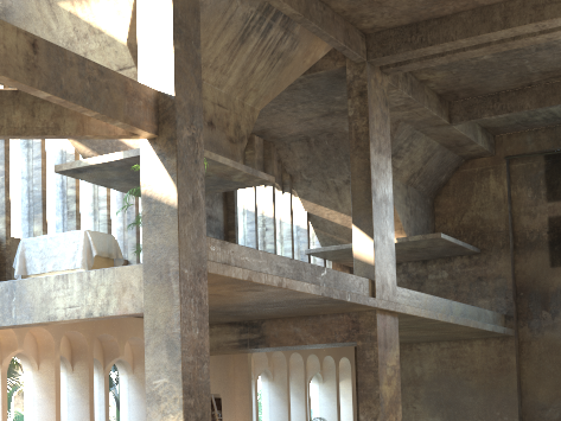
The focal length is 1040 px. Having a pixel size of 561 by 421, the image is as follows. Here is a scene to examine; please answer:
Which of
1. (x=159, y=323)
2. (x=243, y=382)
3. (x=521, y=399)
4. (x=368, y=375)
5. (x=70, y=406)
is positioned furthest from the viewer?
(x=521, y=399)

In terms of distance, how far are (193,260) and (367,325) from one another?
22.8ft

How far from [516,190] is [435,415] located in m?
6.54

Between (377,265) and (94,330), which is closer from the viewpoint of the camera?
(94,330)

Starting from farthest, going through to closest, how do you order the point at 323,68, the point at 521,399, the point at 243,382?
1. the point at 521,399
2. the point at 243,382
3. the point at 323,68

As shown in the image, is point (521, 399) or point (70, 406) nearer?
point (70, 406)

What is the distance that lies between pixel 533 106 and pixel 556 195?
14.1 ft

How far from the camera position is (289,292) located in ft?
56.7

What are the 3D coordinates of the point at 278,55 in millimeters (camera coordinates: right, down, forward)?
(-73, -2894, 20326)

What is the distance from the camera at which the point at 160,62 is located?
1476 cm

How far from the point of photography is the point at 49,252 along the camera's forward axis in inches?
651

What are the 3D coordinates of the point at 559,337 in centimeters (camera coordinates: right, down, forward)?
(735, 340, 2820)

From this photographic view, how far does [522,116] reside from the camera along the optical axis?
2794 cm

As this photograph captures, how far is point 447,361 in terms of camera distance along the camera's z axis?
29.1 metres

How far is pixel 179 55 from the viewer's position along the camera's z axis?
48.5 ft

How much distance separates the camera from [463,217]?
2966 centimetres

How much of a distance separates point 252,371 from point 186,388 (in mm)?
11238

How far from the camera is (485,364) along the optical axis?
28648 millimetres

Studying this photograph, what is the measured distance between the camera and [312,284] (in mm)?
17745

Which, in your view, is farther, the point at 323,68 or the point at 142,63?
the point at 323,68

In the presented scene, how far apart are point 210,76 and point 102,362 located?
575cm

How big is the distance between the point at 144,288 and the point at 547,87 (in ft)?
46.4

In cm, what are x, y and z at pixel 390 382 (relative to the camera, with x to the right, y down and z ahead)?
(219, 342, 2073)
